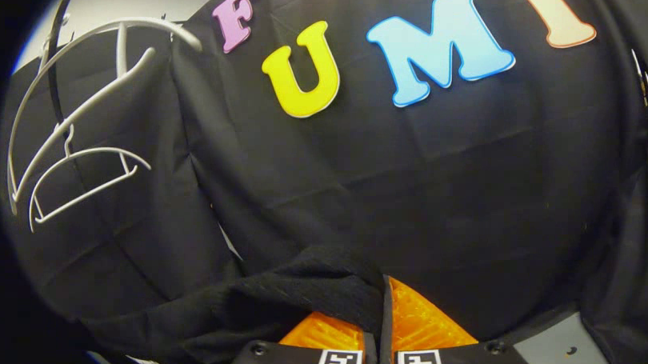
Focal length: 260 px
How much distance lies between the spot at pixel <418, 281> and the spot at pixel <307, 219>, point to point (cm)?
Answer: 40.5
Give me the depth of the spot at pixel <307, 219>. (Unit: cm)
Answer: 82.4
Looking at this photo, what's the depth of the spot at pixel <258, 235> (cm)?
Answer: 100.1
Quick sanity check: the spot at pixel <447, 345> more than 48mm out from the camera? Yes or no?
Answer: yes
